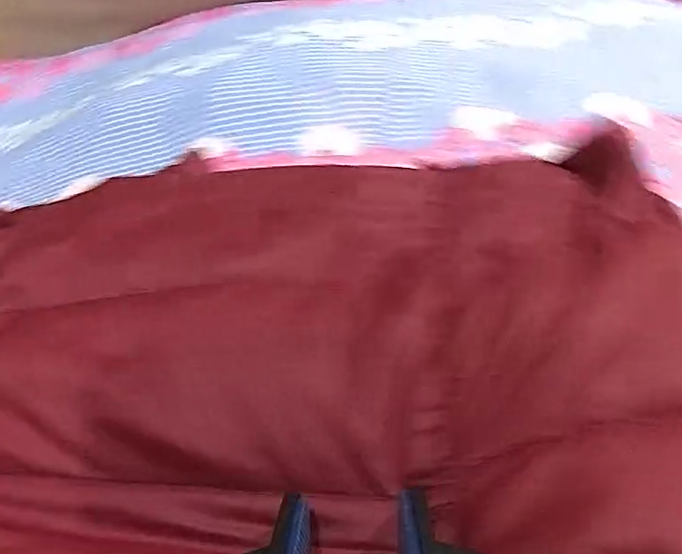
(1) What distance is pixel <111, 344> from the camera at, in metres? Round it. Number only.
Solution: 0.14
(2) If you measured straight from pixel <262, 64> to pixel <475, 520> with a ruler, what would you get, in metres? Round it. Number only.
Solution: 0.40
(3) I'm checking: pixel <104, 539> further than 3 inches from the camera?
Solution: Yes.
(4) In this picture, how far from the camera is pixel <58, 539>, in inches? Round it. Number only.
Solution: 5
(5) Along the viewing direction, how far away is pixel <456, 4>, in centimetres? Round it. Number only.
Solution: 48
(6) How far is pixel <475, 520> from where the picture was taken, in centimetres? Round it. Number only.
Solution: 11
